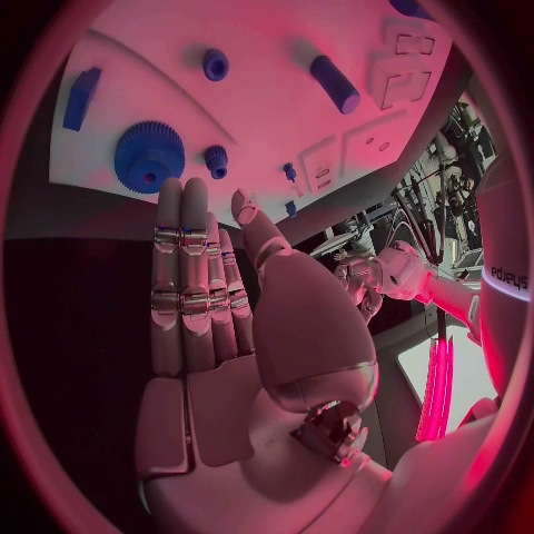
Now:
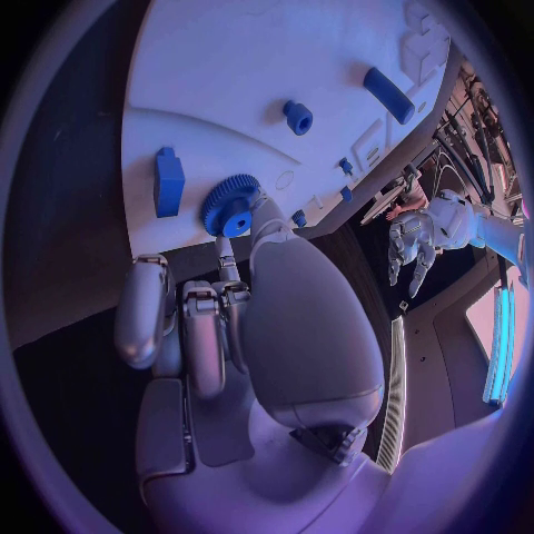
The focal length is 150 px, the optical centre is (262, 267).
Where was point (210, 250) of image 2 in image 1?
[128, 209]
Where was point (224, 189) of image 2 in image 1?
[139, 130]
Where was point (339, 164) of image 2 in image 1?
[284, 168]
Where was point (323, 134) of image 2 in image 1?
[261, 114]
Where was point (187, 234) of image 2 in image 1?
[101, 174]
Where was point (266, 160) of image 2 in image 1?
[191, 118]
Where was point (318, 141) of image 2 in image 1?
[256, 122]
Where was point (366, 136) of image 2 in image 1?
[317, 146]
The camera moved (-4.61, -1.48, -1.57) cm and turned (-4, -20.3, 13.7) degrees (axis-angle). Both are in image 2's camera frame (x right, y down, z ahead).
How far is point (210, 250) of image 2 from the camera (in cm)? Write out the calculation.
Match in image 1: (128, 209)
Lens distortion: too large to triangulate
Depth: about 19.4 cm
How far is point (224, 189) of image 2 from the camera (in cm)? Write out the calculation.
Match in image 1: (139, 130)
Lens distortion: too large to triangulate
Depth: about 10.5 cm
